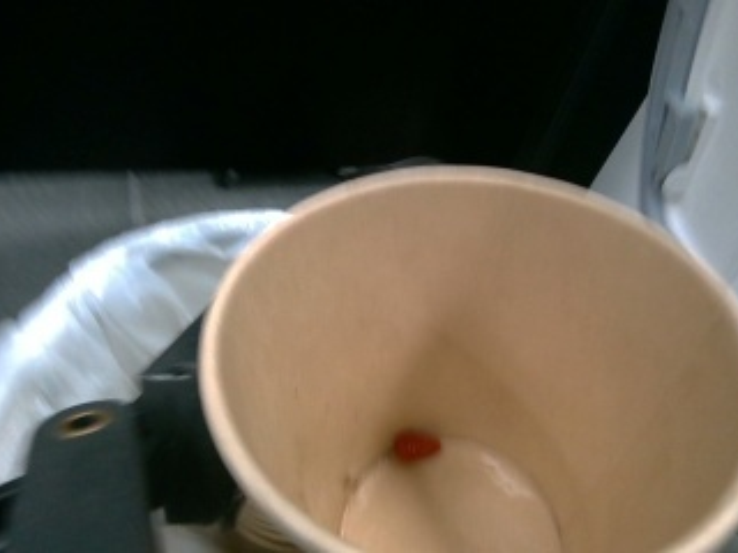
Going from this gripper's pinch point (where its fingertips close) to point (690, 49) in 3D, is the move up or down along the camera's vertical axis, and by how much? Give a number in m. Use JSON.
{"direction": "up", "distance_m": 0.079}

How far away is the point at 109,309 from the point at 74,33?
0.32 metres

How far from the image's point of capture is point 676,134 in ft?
0.54

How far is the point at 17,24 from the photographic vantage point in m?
0.37

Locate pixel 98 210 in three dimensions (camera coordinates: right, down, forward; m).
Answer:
(-0.228, -0.056, 0.443)

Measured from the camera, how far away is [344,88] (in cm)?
48.0

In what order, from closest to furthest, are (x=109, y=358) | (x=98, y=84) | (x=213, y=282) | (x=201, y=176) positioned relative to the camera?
1. (x=109, y=358)
2. (x=213, y=282)
3. (x=98, y=84)
4. (x=201, y=176)

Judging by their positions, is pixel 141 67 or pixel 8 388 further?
pixel 141 67

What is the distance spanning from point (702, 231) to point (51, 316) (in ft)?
0.70

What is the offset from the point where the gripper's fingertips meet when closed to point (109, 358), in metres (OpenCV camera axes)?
(-0.098, 0.019, 0.049)

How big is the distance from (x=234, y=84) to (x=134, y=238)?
309 mm

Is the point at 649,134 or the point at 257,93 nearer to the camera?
the point at 649,134

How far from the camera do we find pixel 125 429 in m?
0.07

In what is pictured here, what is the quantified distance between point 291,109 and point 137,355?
0.36 m

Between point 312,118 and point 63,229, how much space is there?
23.3 centimetres

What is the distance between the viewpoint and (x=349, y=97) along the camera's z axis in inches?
19.25

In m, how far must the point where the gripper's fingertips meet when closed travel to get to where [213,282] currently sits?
0.12

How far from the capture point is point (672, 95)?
0.531 ft

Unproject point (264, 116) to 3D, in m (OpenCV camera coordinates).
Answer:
(-0.096, -0.149, 0.476)

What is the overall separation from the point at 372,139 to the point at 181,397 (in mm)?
486

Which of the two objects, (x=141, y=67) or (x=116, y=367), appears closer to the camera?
(x=116, y=367)

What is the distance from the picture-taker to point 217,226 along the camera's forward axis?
0.624 feet

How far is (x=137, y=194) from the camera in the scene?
466mm

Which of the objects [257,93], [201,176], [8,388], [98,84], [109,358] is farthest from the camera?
[201,176]

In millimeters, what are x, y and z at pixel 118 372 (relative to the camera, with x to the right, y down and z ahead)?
(-78, 30, 163)

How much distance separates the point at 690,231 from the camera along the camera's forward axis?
0.18 m

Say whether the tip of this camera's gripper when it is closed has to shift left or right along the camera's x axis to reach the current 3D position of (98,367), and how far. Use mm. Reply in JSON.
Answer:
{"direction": "left", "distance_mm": 99}
